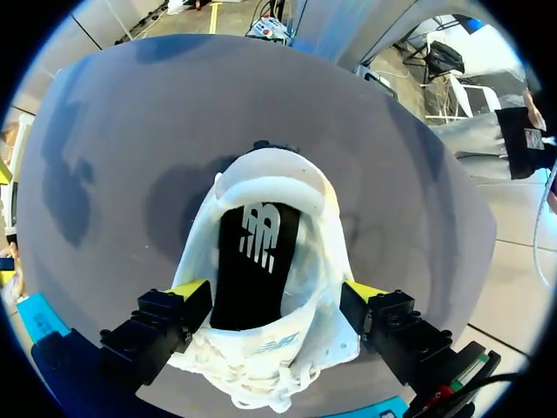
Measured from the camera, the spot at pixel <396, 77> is 1.032 meters away.
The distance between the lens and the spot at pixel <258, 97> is 0.175 meters.
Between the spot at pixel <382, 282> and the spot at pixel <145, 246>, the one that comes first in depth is the spot at pixel <145, 246>.
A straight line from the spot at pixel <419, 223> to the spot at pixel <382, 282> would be 0.103 meters long.
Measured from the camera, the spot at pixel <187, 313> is 0.069 meters away.
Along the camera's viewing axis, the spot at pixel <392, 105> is 0.196 meters out.
